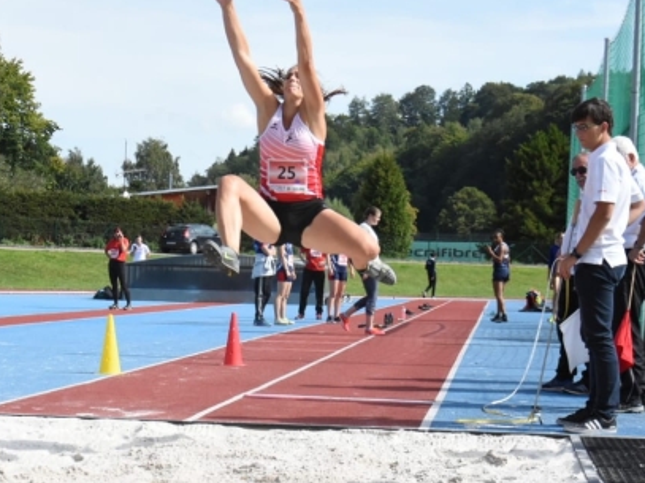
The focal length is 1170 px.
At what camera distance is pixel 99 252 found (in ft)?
161

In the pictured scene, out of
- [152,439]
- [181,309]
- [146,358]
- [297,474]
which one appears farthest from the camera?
[181,309]

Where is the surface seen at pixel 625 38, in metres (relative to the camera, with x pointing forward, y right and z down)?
(17.03, 4.30, -2.88)

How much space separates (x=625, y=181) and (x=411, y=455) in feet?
8.21

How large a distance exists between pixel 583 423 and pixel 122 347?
8.13 metres

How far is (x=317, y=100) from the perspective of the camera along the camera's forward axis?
23.7ft

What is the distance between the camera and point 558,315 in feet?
33.8

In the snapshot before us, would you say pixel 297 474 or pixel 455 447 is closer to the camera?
pixel 297 474

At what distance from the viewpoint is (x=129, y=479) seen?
17.6 feet

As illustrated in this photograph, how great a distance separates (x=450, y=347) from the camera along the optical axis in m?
16.5

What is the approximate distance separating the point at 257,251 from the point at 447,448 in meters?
15.1

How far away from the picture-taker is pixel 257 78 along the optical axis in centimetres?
743

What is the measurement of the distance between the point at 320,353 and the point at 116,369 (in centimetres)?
388

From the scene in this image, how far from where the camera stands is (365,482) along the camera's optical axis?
5.55 m

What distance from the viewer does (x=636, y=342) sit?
908 centimetres

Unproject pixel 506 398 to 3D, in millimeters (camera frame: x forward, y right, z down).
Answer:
(9503, 1488, 1273)

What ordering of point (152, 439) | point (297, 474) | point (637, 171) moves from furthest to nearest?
point (637, 171), point (152, 439), point (297, 474)

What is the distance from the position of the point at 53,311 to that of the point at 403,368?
43.6 ft

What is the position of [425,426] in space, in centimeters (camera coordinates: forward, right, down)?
(784, 69, 125)

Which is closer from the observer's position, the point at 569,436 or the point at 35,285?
the point at 569,436

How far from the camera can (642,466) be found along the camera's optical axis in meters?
6.31

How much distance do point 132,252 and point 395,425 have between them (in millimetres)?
28702

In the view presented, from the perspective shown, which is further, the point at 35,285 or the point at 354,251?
the point at 35,285
